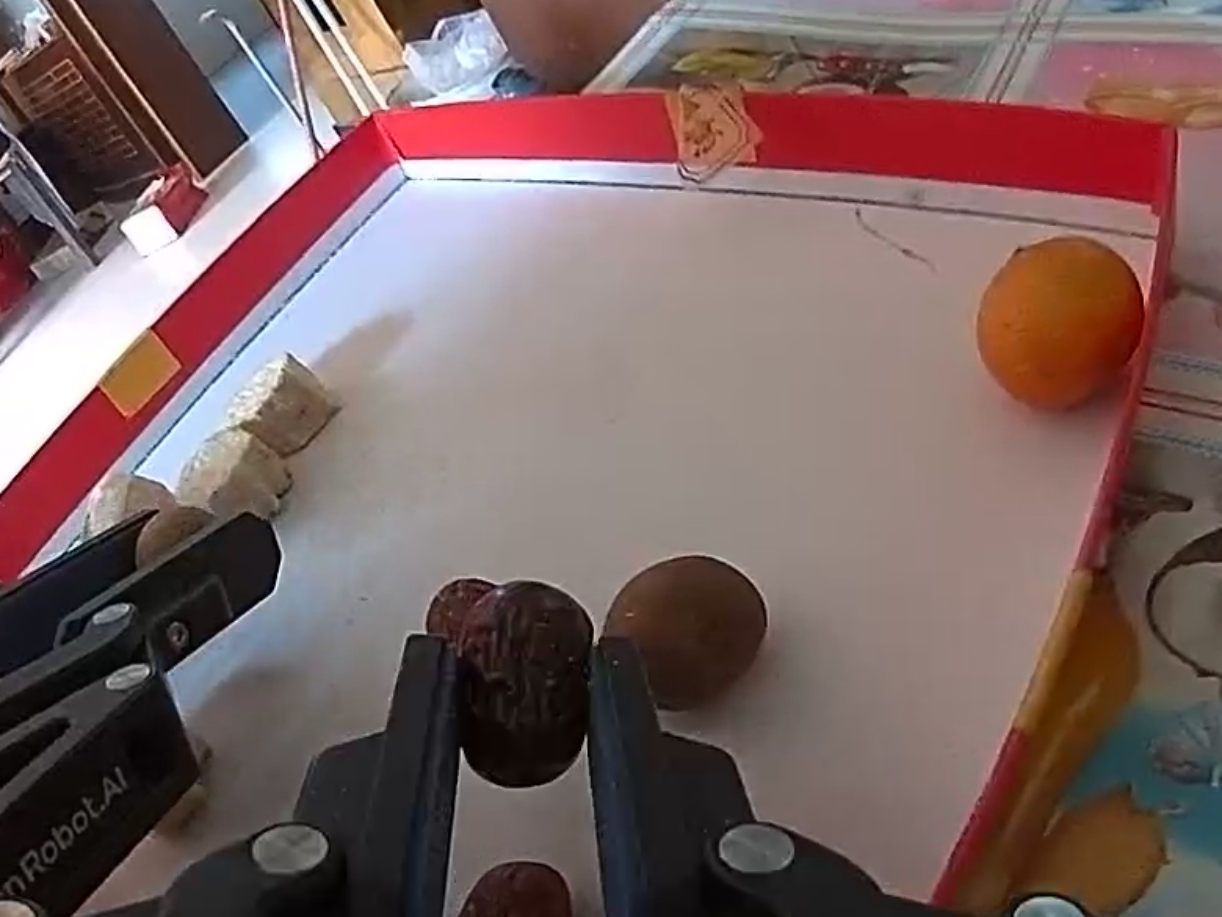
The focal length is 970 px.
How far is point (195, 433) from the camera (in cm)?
27.7
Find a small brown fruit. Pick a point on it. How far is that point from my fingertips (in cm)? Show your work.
Where the fingertips would meet: pixel (528, 679), depth ≈ 12.9 cm
Small brown fruit: pixel (691, 615), depth ≈ 13.9 cm
Ahead = object depth − fingertip depth = 13.9 − 12.9 = 1.0 cm
Right of the fingertips ≈ 2.4 cm
Down from the fingertips ≈ -0.7 cm
Total distance = √(ahead² + right² + down²) = √(1.0² + 2.4² + (-0.7)²) = 2.7 cm
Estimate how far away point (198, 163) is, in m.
3.427
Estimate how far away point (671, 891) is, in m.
0.074
